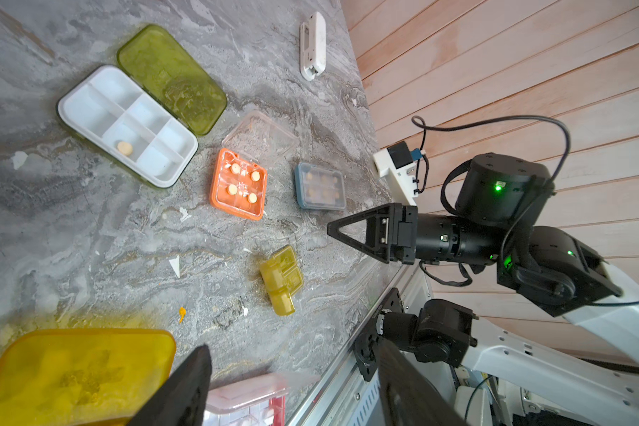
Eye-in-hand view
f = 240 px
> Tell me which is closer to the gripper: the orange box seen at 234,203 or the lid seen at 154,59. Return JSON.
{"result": "orange box"}
